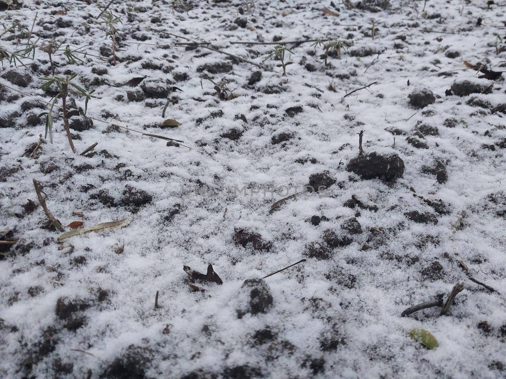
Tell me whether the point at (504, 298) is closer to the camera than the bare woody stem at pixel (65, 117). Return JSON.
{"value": true}
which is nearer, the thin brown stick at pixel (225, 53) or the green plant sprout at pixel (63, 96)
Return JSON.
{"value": "green plant sprout"}
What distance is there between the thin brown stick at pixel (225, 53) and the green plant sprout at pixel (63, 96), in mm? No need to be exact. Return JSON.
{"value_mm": 431}
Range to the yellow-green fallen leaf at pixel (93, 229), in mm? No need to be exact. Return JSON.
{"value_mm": 459}
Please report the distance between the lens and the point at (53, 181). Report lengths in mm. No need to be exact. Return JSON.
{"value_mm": 501}
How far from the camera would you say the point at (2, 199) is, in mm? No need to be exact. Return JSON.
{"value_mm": 465}
